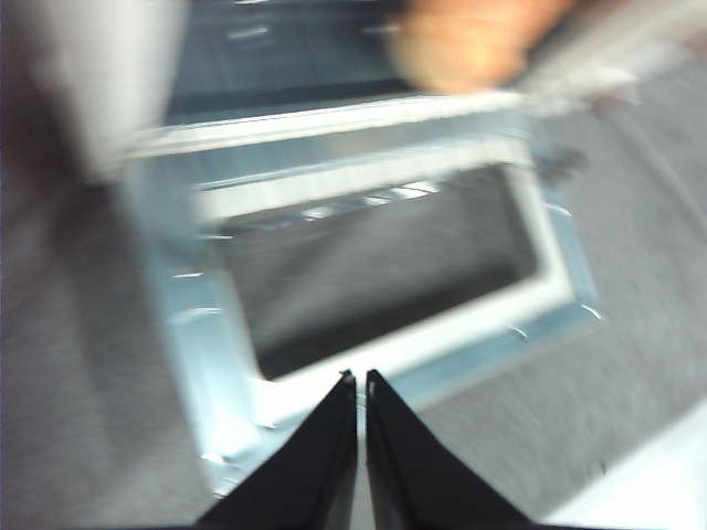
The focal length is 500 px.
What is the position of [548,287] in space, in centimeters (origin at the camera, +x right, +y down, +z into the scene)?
(13.1, 1.5, 35.3)

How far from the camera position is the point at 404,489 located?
7.2 cm

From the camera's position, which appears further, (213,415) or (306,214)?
(306,214)

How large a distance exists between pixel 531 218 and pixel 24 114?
1.165ft

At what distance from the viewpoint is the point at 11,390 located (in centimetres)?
24.2

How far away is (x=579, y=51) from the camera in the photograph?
0.962ft

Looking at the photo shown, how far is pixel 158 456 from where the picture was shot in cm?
26.4

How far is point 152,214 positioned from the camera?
244 millimetres

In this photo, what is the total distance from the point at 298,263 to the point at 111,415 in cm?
13.2

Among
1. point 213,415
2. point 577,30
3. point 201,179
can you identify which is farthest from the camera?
point 577,30

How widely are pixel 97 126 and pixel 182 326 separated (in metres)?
0.098

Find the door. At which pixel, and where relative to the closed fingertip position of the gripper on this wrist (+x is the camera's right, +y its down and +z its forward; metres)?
[221,366], offset (-0.069, 0.019, 0.121)

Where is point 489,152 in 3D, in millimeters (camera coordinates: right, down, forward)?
(103, -91, 406)

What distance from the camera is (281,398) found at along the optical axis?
25.6cm

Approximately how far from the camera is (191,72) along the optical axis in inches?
12.10

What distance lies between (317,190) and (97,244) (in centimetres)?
13.4

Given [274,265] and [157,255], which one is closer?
[157,255]

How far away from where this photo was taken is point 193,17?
12.41 inches
